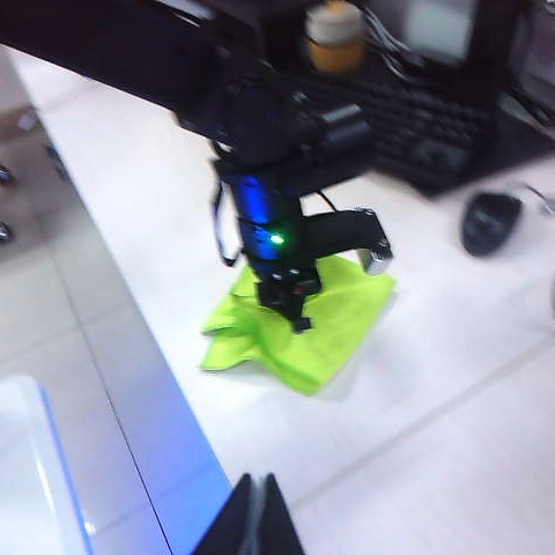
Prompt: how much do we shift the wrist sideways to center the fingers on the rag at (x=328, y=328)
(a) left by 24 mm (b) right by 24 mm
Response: b

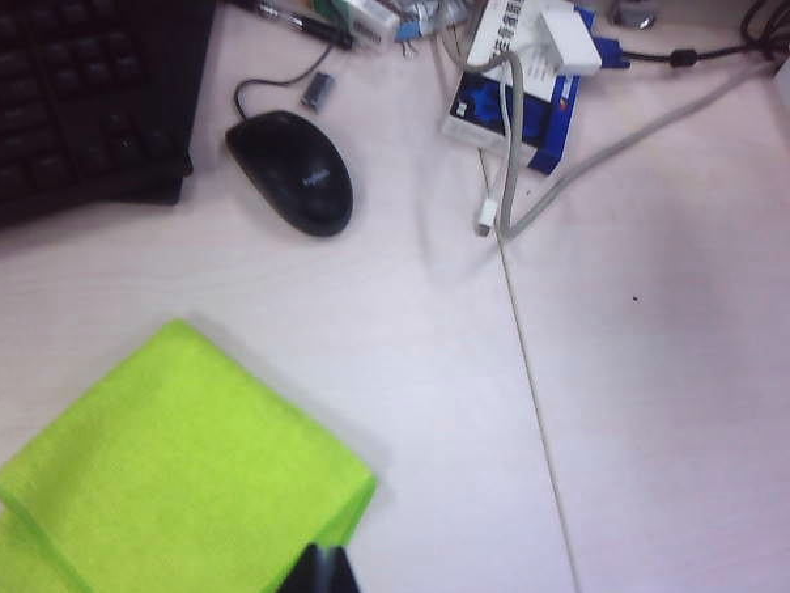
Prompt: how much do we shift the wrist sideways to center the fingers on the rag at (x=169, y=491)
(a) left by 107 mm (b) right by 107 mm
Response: a

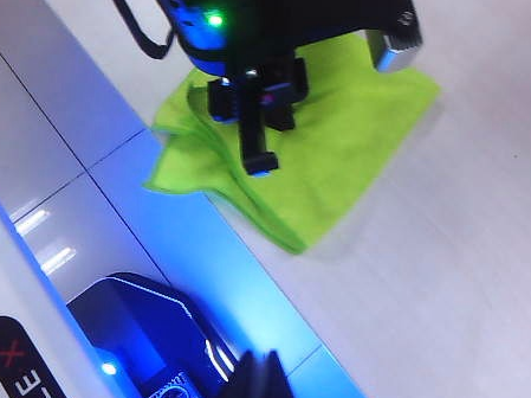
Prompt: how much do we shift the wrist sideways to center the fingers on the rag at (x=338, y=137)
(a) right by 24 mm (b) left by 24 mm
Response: a

